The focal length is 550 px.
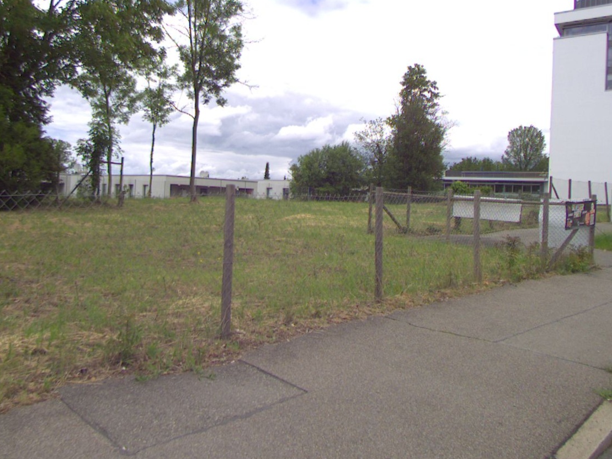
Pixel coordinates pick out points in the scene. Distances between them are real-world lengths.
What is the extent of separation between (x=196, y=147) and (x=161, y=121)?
858 cm

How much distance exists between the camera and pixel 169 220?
15570mm

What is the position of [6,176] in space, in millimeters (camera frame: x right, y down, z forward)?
(-10216, -1694, 17718)

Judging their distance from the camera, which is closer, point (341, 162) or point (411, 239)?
point (411, 239)

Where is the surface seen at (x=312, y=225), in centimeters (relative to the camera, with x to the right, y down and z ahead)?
(15, -11, 1491)

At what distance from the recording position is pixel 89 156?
22155 millimetres

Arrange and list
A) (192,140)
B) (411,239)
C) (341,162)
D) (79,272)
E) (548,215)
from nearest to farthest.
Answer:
(79,272) < (548,215) < (411,239) < (192,140) < (341,162)

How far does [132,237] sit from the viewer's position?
11442 mm

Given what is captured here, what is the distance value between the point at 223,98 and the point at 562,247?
20056mm

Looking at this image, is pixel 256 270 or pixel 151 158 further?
pixel 151 158

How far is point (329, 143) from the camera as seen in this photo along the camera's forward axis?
51953 millimetres

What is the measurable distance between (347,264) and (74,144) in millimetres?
16819

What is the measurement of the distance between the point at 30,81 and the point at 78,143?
2.99 m

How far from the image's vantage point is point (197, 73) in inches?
1075

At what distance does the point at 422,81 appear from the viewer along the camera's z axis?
60.3 m

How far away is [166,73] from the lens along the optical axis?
34.6 metres

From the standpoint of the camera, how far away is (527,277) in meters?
8.71

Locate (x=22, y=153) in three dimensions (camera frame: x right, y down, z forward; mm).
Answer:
(-9625, -2477, 17656)

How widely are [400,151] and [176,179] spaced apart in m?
22.9

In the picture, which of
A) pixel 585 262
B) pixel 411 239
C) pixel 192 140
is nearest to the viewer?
pixel 585 262

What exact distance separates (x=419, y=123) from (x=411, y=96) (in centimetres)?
741

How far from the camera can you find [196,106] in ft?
91.7
